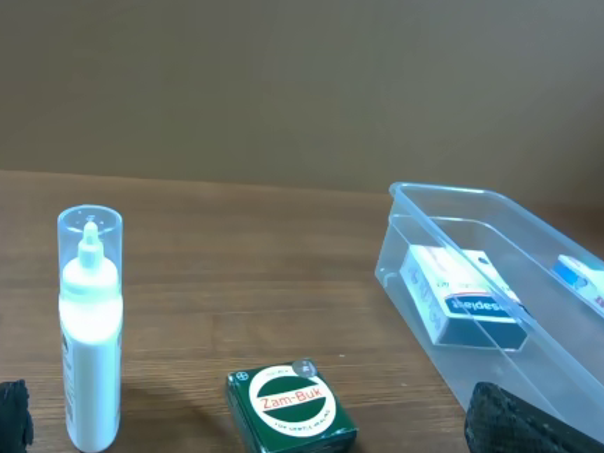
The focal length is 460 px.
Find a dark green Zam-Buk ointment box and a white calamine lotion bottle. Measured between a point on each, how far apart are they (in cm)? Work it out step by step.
Dark green Zam-Buk ointment box: at (292, 418), depth ≈ 27.4 cm
White calamine lotion bottle: at (90, 223), depth ≈ 20.7 cm
Difference across the image ≈ 15.1 cm
Depth difference = 27.4 - 20.7 = 6.7 cm
Total distance = √(difference across the image² + depth difference²) = √(15.1² + 6.7²) = 16.5 cm
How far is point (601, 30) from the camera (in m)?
0.615
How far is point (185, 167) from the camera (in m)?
0.609
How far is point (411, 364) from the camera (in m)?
0.368
